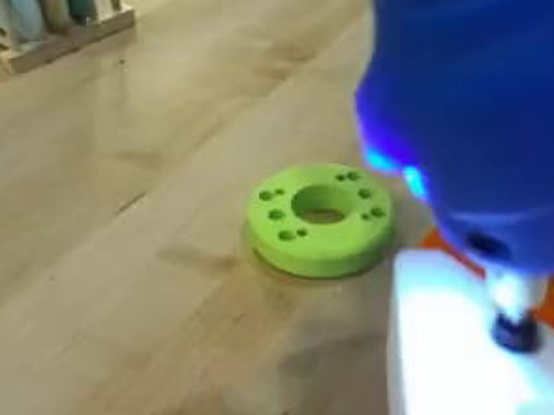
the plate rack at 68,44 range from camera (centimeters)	61
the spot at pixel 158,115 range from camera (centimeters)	53
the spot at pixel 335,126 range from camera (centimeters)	51
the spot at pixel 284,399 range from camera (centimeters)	33
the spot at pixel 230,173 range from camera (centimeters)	47
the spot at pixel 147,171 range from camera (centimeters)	47
